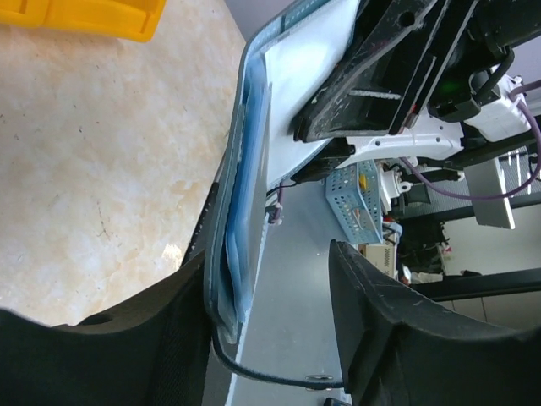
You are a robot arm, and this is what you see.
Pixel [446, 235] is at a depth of 165.5 inches.
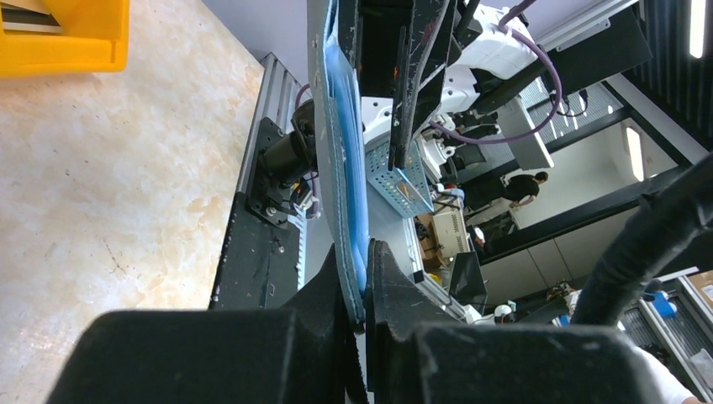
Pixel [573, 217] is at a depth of 157.0 inches.
